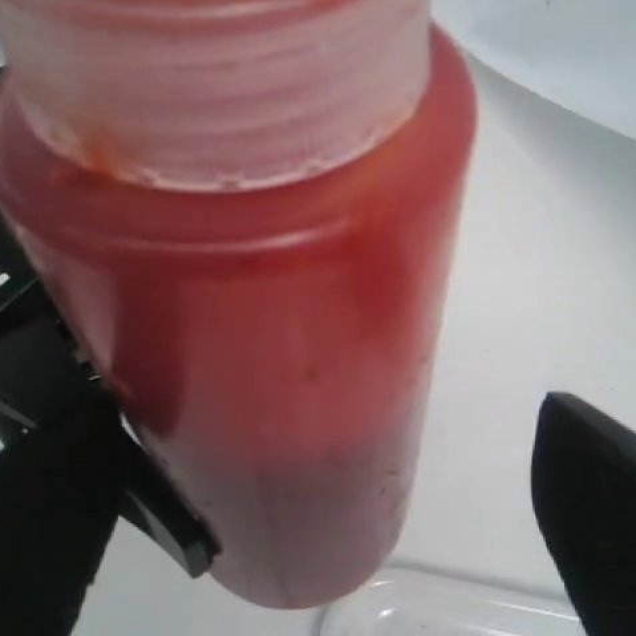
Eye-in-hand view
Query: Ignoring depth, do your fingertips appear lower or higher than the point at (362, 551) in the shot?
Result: higher
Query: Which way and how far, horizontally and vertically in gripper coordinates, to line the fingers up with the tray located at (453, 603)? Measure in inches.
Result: 2.3 in right, then 6.3 in down
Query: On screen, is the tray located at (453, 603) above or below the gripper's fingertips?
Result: below
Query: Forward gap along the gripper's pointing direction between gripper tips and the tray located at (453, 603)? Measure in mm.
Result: roughly 125 mm
